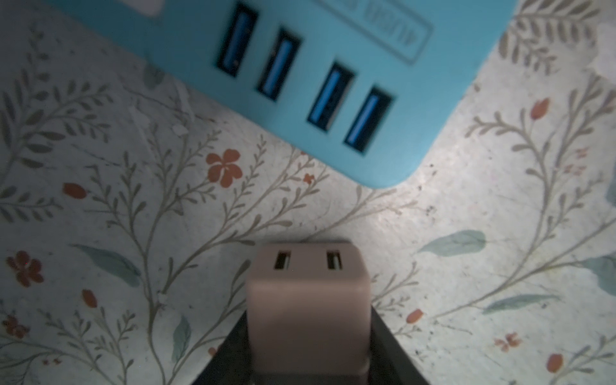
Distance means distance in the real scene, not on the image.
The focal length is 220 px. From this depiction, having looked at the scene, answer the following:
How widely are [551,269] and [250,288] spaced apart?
0.388ft

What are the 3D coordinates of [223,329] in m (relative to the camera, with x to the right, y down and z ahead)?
(-0.040, 0.061, 0.102)

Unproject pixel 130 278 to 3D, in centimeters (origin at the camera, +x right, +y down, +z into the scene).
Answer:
(-8.0, 3.6, 9.6)

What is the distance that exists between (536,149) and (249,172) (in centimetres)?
10.3

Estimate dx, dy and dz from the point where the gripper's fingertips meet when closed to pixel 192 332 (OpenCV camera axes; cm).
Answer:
(-5.4, 1.1, 0.9)

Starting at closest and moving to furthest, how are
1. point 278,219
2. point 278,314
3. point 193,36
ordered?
point 193,36 → point 278,314 → point 278,219

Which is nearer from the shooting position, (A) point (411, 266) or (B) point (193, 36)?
(B) point (193, 36)

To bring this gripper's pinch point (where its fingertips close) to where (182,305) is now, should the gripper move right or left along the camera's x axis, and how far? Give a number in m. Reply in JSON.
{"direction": "left", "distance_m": 0.057}

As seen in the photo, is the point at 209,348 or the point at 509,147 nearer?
the point at 509,147

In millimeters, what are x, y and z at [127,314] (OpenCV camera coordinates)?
(-85, 54, 102)

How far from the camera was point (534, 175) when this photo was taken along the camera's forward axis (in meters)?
0.078

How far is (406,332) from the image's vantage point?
0.323ft

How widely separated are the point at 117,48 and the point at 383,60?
3.42 inches

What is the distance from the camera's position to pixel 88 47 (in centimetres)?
7.3

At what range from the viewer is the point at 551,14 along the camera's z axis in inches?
2.59

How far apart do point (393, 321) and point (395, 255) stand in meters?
0.031

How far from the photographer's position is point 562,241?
8.4 centimetres

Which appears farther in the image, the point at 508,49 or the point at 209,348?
the point at 209,348

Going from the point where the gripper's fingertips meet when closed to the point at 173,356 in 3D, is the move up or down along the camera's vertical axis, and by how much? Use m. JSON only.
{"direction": "down", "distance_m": 0.025}

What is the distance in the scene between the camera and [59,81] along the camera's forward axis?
76 mm

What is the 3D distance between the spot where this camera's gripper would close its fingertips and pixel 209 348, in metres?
0.053

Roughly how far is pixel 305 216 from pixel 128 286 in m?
0.087

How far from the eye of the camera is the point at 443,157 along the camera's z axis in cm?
7.8

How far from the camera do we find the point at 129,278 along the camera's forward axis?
0.316 feet

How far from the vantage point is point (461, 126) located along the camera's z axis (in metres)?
0.075

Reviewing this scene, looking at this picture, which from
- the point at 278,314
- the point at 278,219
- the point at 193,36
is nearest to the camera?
the point at 193,36
